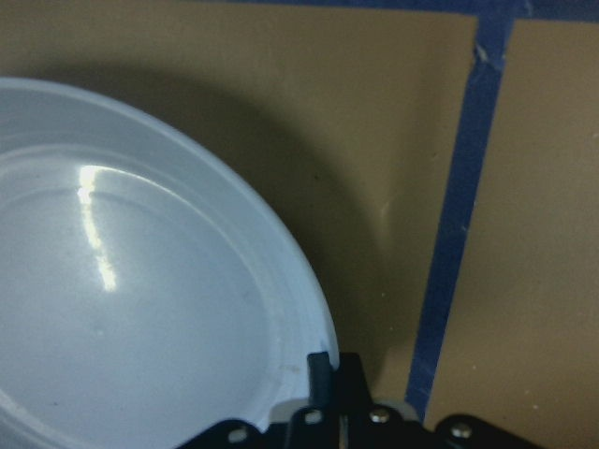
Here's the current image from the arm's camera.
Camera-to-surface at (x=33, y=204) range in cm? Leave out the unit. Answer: 16.6
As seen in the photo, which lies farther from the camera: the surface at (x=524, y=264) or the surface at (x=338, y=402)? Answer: surface at (x=524, y=264)
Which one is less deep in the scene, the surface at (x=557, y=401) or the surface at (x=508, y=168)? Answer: surface at (x=508, y=168)
